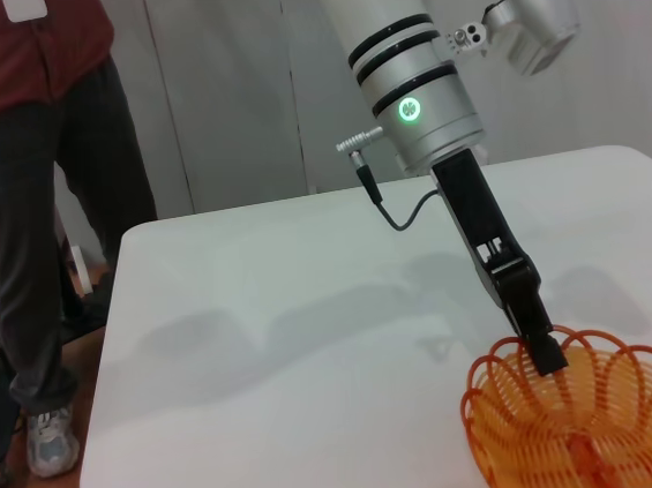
[INFO] sensor-to-spot at <211, 95> distance (centimetres): 216.6
[INFO] sensor-to-spot at <347, 178> distance (centimetres): 232.9
[INFO] sensor-to-spot at <477, 404> distance (centimetres): 38.8
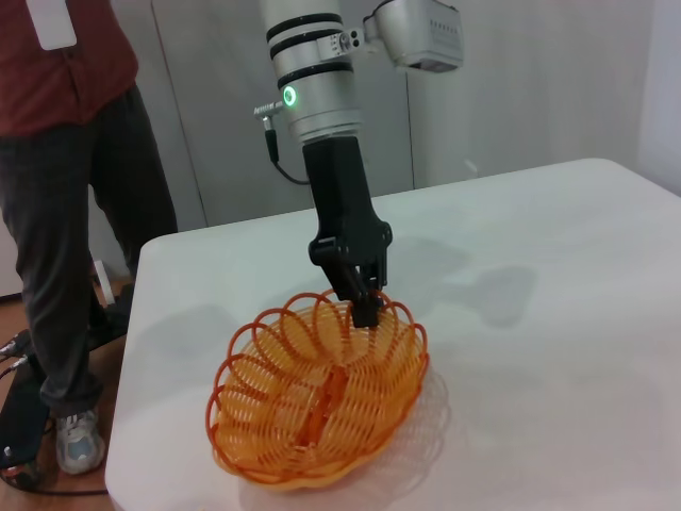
[INFO] sensor-to-spot at <505, 138> distance (centimetres): 129.4
[INFO] sensor-to-spot at <57, 368> distance (centimetres): 153.7
[INFO] sensor-to-spot at <651, 260> distance (centimetres): 62.2
